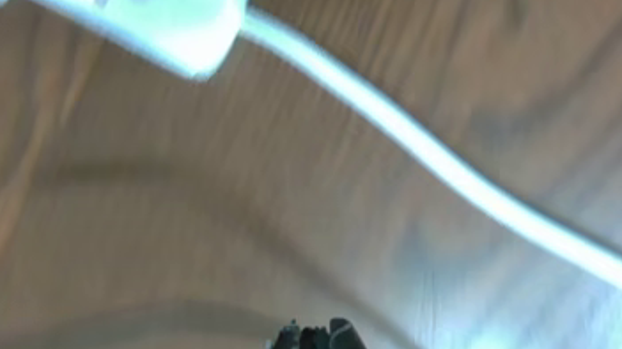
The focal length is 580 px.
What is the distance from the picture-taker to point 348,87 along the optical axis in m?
0.274

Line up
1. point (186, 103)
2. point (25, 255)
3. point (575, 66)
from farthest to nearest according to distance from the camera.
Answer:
point (25, 255) → point (186, 103) → point (575, 66)

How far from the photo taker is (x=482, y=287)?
275 mm

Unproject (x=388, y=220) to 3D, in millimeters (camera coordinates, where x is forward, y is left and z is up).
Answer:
(278, -37, -22)

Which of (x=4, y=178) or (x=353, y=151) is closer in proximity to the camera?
(x=353, y=151)

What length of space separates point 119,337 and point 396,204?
0.535 feet

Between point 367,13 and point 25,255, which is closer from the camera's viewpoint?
point 367,13

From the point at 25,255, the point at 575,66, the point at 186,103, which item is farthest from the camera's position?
the point at 25,255

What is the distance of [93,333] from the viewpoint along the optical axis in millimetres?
308

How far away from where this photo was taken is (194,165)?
0.290m

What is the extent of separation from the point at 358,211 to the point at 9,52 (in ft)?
0.663

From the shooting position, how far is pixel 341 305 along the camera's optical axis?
0.286 meters

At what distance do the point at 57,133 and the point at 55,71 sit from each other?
33 millimetres

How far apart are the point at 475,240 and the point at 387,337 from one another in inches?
2.53

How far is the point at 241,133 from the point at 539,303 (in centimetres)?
16.3

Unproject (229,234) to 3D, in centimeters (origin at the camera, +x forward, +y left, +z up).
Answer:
(29.1, 4.1, -3.0)

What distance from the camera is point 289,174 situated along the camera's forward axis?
283mm

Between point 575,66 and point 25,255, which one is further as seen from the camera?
point 25,255

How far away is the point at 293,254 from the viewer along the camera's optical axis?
287 mm

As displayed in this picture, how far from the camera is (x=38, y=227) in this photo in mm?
307

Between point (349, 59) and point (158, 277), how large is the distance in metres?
0.148

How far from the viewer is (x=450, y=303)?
278 mm

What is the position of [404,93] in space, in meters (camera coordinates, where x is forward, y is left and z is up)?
(0.271, -0.044, 0.038)
